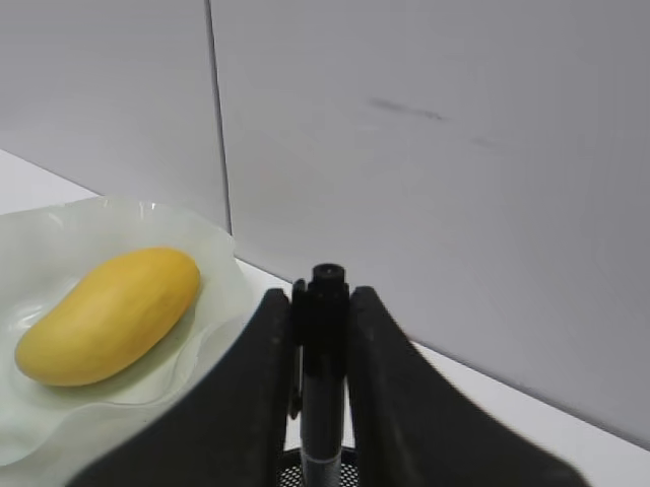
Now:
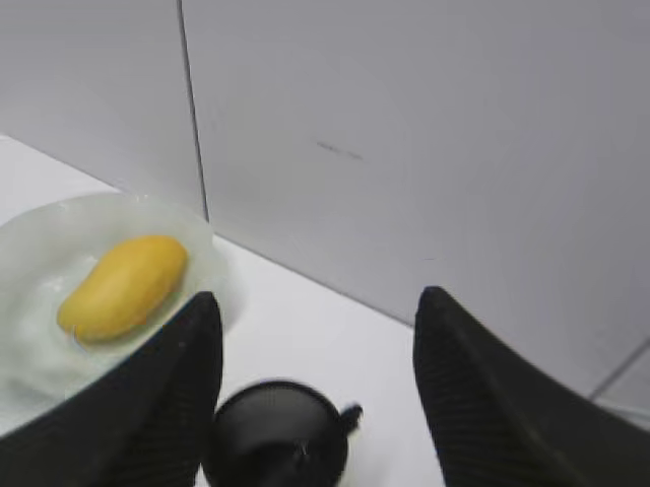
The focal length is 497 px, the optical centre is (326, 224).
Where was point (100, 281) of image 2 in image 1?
[77, 301]
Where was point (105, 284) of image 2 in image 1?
[83, 305]
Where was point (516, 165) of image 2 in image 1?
out of view
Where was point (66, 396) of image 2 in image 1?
[3, 465]
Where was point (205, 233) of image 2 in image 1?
[226, 248]
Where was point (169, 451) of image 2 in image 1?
on the gripper
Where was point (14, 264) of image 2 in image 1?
out of view
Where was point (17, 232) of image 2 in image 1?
out of view
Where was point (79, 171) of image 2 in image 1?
[80, 189]
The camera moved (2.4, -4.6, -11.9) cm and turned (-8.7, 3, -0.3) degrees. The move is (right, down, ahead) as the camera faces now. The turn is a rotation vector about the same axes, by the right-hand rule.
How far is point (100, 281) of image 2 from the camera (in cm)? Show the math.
Match in image 1: (77, 301)
Lens distortion: small
With the camera's turn undone = (77, 301) rotated by (8.7, -3, 0.3) degrees = (47, 225)
Disparity in y = 225 - 281 = -56 px
Pixels from centre = 225 - 224 = 1 px
Depth = (focal length * move down - pixels from centre * move ahead) / disparity = (497 * (-4.6) - 1 * (-11.9)) / (-56) = (-2286.2 - (-11.9)) / (-56) = -2274.3 / (-56) = 40.6 cm
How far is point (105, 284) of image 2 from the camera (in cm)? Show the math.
Match in image 1: (83, 305)
Lens distortion: small
With the camera's turn undone = (83, 305) rotated by (8.7, -3, 0.3) degrees = (53, 229)
Disparity in y = 229 - 284 = -55 px
Pixels from centre = 229 - 224 = 5 px
Depth = (focal length * move down - pixels from centre * move ahead) / disparity = (497 * (-4.6) - 5 * (-11.9)) / (-55) = (-2286.2 - (-59.5)) / (-55) = -2226.7 / (-55) = 40.5 cm
